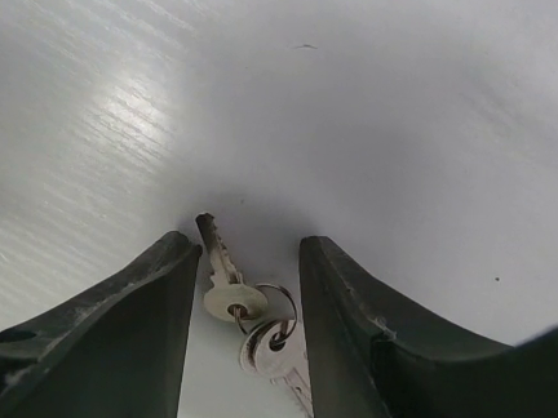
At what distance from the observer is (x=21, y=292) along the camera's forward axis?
0.156m

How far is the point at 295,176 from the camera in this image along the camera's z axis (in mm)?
144

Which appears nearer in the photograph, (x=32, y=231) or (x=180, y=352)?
(x=180, y=352)

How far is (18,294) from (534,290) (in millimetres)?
160

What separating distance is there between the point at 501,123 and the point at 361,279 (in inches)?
2.64

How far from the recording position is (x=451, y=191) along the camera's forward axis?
148 mm

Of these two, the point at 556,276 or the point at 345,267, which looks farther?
the point at 556,276

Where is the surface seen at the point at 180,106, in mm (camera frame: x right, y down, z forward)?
(-27, -28, 136)

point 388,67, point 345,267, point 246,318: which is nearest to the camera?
point 345,267

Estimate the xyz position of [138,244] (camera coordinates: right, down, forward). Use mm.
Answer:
(-42, 11, 151)

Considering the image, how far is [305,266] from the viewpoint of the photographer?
0.446ft

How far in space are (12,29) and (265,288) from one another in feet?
0.334

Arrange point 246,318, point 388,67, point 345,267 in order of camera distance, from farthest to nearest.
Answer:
point 246,318, point 388,67, point 345,267

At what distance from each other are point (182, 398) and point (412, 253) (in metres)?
0.090

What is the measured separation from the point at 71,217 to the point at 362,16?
100mm

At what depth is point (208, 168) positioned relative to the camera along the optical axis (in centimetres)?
14.3

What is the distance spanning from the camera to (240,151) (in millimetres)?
141

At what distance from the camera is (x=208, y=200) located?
5.76 inches

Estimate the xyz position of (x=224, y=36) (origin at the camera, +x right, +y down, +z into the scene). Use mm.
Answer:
(-14, -45, 129)

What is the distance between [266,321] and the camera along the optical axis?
15.9cm

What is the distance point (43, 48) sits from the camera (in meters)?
0.129

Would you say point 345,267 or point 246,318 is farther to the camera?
point 246,318
